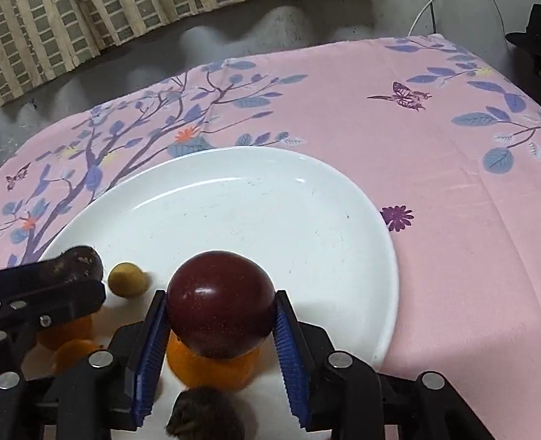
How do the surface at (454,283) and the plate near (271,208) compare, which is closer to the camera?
The surface at (454,283).
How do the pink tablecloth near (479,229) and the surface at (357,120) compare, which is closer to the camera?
The pink tablecloth near (479,229).
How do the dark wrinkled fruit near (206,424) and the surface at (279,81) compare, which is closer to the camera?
The dark wrinkled fruit near (206,424).
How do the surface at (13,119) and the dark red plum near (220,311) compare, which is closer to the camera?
The dark red plum near (220,311).
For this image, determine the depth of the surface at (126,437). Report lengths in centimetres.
About 13.0 centimetres.
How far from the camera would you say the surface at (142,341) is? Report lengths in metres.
About 0.081 metres.
